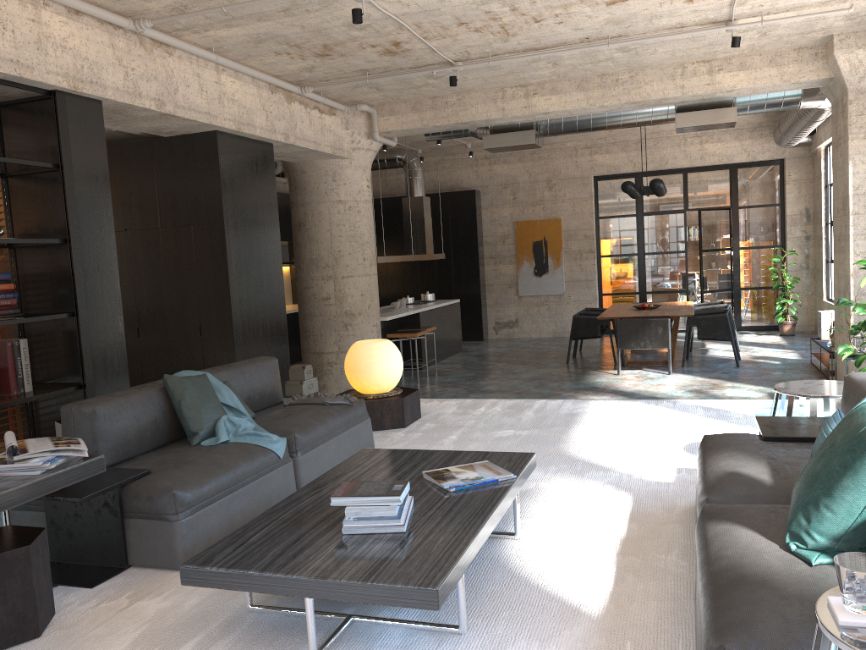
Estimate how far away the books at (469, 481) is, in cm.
323.8
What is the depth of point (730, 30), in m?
6.62
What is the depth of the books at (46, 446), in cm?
298.6
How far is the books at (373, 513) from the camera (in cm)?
280.1
